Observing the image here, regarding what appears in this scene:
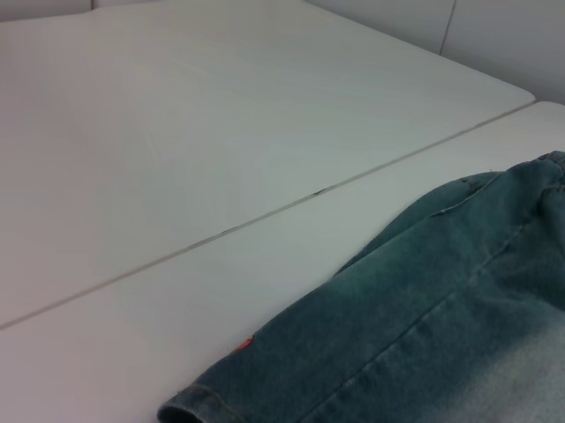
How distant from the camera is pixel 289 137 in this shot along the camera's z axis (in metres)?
0.597

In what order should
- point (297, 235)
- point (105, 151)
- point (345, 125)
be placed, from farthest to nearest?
point (345, 125) → point (105, 151) → point (297, 235)

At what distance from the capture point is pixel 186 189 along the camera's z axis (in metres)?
0.488

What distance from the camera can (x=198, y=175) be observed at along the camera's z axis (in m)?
0.510

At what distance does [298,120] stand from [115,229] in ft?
0.941

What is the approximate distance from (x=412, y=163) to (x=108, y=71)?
399 millimetres

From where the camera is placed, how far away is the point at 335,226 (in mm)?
467

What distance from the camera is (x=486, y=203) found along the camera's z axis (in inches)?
17.51

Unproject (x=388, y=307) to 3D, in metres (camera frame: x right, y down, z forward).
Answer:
(0.074, 0.061, 0.356)

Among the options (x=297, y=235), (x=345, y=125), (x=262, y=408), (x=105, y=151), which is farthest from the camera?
(x=345, y=125)

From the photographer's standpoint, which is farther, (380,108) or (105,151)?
(380,108)

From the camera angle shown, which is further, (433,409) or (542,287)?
(542,287)

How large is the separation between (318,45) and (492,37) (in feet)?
0.877

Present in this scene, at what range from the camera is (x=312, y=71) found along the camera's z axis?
30.46 inches

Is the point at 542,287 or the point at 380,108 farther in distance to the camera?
the point at 380,108

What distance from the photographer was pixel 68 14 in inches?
34.07

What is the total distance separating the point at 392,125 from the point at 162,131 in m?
0.273

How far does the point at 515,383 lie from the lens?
310 millimetres

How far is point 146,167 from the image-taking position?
1.678 ft

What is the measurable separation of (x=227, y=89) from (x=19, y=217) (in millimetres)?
336

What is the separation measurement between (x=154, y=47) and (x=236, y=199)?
404 mm

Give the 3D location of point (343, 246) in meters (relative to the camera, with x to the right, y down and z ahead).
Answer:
(0.055, 0.026, 0.444)

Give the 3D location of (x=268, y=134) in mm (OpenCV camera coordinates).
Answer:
(-9, -90, 598)
